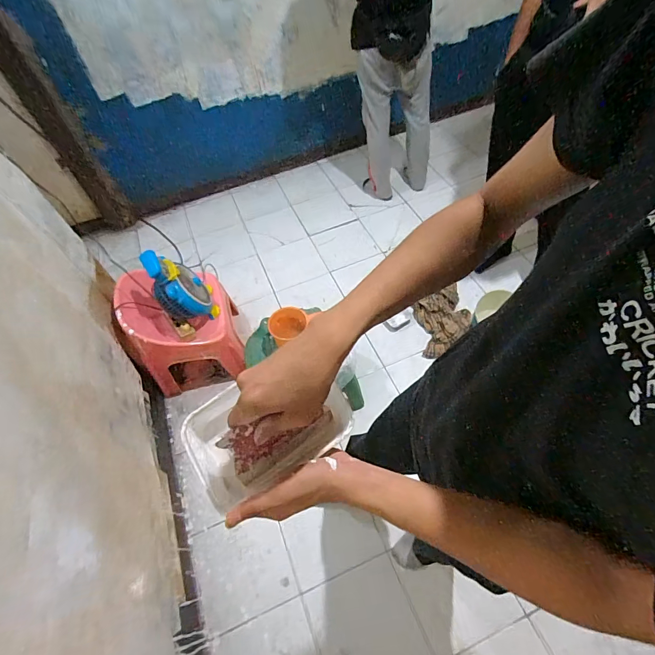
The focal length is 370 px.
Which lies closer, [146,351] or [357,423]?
[146,351]

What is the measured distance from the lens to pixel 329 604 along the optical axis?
1.113 meters

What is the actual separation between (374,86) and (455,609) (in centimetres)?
196.3

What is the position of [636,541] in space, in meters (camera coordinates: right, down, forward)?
(0.239, 0.166, 0.289)

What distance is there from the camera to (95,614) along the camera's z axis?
0.724 metres

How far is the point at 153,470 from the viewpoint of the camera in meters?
1.188

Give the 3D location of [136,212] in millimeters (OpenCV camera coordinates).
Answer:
(-1083, -650, 2118)

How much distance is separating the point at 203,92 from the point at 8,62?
0.718 m

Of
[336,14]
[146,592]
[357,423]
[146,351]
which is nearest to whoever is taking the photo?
[146,592]

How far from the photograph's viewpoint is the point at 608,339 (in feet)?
0.764

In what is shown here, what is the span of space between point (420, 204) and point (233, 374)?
142.5 cm

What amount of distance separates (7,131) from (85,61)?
401 mm

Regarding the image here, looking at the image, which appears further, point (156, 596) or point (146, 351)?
point (146, 351)

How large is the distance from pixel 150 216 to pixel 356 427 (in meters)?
1.610

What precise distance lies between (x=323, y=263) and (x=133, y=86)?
1.099 meters

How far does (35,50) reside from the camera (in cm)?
129.3

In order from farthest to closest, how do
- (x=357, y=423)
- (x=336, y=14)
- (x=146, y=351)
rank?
(x=336, y=14) → (x=357, y=423) → (x=146, y=351)

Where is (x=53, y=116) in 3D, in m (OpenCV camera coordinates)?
(-1.099, -0.847, 1.496)

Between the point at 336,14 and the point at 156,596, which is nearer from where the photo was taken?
the point at 156,596

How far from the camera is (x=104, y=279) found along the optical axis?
4.196 feet

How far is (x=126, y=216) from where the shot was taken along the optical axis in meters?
2.063

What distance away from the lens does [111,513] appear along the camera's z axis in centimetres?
91.3

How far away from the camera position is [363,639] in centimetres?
107.4
